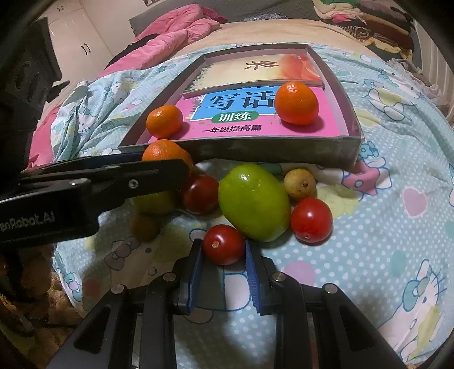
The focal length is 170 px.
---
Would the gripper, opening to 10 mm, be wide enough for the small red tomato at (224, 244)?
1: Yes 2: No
2

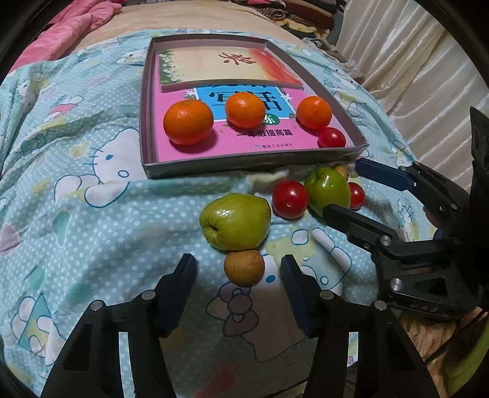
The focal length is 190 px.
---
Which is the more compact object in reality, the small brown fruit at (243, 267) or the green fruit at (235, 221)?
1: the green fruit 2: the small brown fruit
2

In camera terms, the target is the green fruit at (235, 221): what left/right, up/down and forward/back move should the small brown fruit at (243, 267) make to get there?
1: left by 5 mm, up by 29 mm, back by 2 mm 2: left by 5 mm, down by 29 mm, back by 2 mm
1

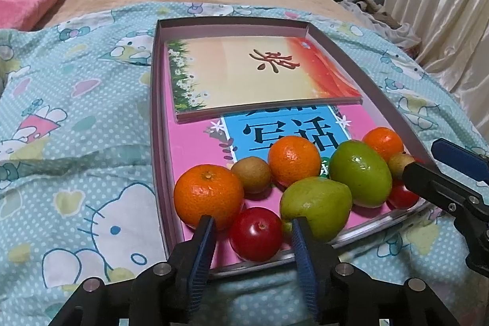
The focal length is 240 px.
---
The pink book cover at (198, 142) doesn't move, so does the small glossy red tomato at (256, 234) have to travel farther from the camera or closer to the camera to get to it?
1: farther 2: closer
1

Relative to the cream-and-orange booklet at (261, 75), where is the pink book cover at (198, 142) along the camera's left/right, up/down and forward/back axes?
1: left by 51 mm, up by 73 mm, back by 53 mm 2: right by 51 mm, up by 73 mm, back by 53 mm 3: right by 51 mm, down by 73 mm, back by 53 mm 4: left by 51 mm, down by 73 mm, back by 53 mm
4

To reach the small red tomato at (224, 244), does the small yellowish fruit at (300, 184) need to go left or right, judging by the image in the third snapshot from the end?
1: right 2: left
2

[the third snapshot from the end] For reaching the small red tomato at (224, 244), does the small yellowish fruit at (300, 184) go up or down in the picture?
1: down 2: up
1

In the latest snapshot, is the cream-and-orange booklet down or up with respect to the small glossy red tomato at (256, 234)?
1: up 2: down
1

